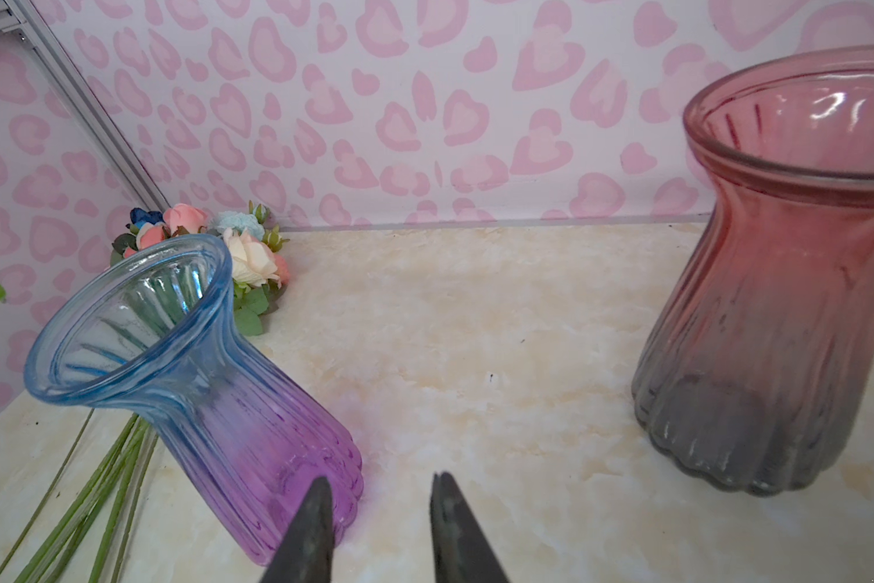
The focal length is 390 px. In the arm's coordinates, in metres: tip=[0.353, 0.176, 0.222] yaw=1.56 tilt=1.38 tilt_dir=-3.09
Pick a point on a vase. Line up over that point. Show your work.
Vase: pixel (815, 134)
Where the gripper would land: below the image
Offset right in the image ≈ 0.200 m
Offset up in the image ≈ 0.130 m
Image right, in the arm's axes = (cos(yaw), sin(yaw)) = (cos(1.56), sin(1.56)) = (0.011, 1.000)
Image up, in the arm's axes = (-sin(yaw), cos(yaw)) = (-1.000, 0.011)
Move = offset right × image right + offset up × image up = 0.200 × (0.011, 1.000) + 0.130 × (-1.000, 0.011) = (-0.128, 0.201) m
Goal = tip + move = (0.353, 0.176) + (-0.128, 0.201) = (0.225, 0.377) m
Length of the move = √((-0.128)² + 0.201²) = 0.238 m
Lined up already (within 0.02 m)? 0.238 ≥ 0.02, so no
